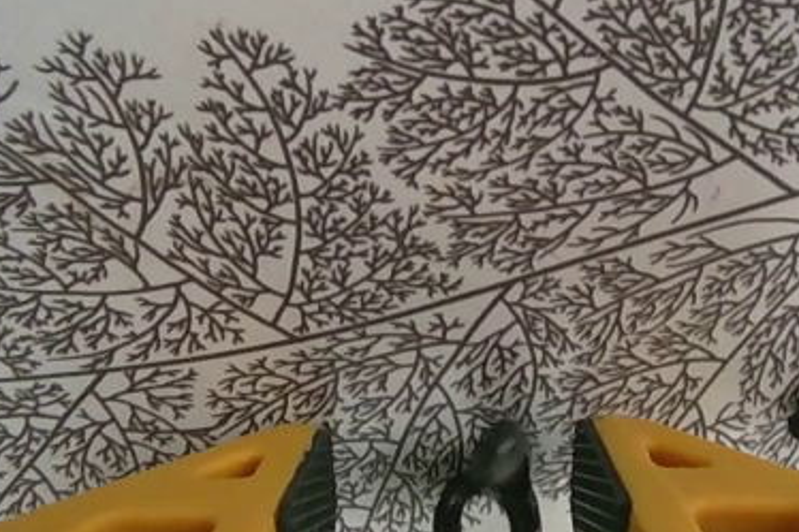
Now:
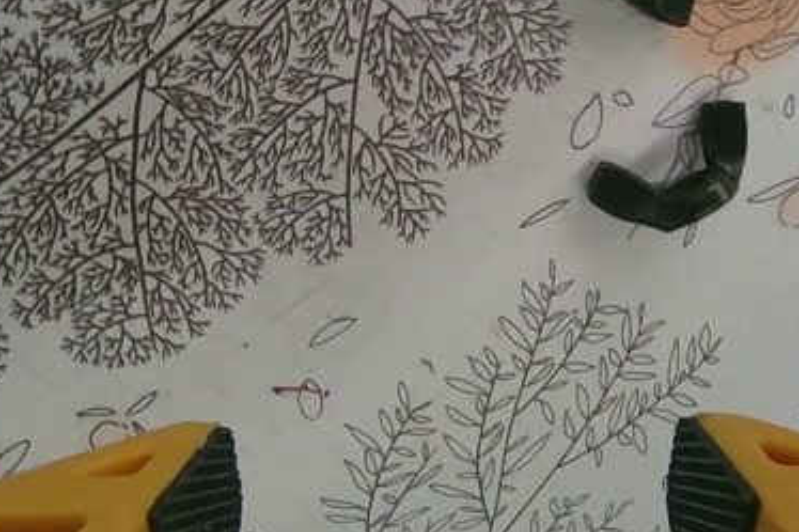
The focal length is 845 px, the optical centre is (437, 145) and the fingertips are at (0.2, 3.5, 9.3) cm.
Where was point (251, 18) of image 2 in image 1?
[658, 267]
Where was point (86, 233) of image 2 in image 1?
[354, 418]
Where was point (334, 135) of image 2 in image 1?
[670, 405]
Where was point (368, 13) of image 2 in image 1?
[782, 301]
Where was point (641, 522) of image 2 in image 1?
out of view
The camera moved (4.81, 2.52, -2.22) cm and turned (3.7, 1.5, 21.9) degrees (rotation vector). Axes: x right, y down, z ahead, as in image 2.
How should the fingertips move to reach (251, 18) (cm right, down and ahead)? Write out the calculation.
Match in image 1: (658, 267)
Lens distortion: small
Corrected for the turn = (658, 267) rotated by (-3.7, -1.5, -21.9) degrees = (676, 233)
Disparity in x = 676 − 251 = 425 px
Pixels from centre = 676 − 437 = 239 px
Depth = (focal length × move right − pixels from centre × move ahead) / disparity = (845 × 4.81 − 239 × (-2.22)) / 425 = (4064.45 − (-530.58)) / 425 = 4595.03 / 425 = 10.8 cm
Right of the camera = (x − centre x) × depth / focal length = (251 − 437) × 10.8 / 845 = -2.4 cm
Down from the camera = (y − centre y) × depth / focal length = (18 − 145) × 10.8 / 845 = -1.6 cm
Offset = (right, down, depth) − fingertips = (-2.4, -1.6, 10.8) − (0.2, 3.5, 9.3) = (-2.6, -5.1, 1.5) cm
Would closing now pinch that exact spot? no
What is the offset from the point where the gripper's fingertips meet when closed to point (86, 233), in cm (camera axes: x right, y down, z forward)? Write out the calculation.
Match in image 1: (354, 418)
Lens distortion: small
Corrected for the turn = (354, 418) rotated by (-3.7, -1.5, -21.9) degrees = (451, 495)
Disparity in x = 451 − 86 = 365 px
Pixels from centre = 451 − 437 = 14 px
Depth = (focal length × move right − pixels from centre × move ahead) / disparity = (845 × 4.81 − 14 × (-2.22)) / 365 = (4064.45 − (-31.08)) / 365 = 4095.53 / 365 = 11.2 cm
Right of the camera = (x − centre x) × depth / focal length = (86 − 437) × 11.2 / 845 = -4.7 cm
Down from the camera = (y − centre y) × depth / focal length = (233 − 145) × 11.2 / 845 = 1.2 cm
Offset = (right, down, depth) − fingertips = (-4.7, 1.2, 11.2) − (0.2, 3.5, 9.3) = (-4.9, -2.3, 1.9) cm
Would closing now pinch that exact spot? no
